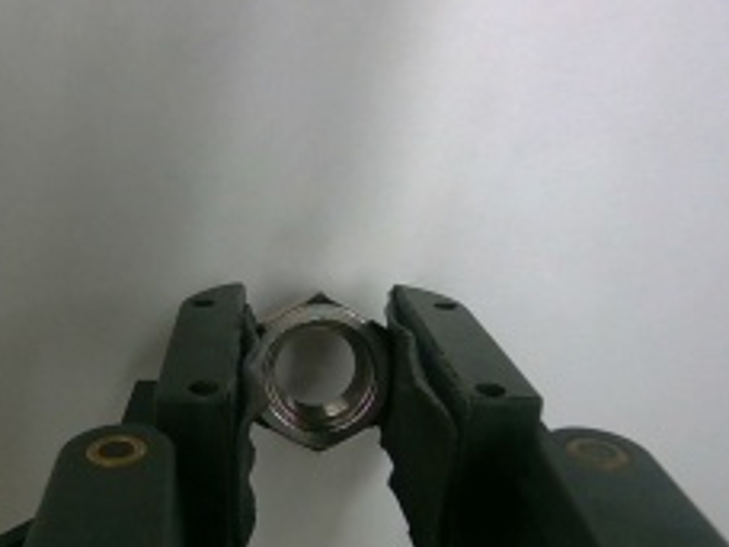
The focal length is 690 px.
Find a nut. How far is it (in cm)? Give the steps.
Position in the image: (314, 427)
Edge pixels: (287, 437), (350, 311)
Size in pixels = √((350 - 287)² + (437 - 311)²) = 141 px
True size ≈ 1.9 cm
Distance from the camera = focal length × true size / size in pixels = 690 × 1.9 / 141 = 9.3 cm
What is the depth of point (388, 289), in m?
0.113
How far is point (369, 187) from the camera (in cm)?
11.0
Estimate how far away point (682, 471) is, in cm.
11.8
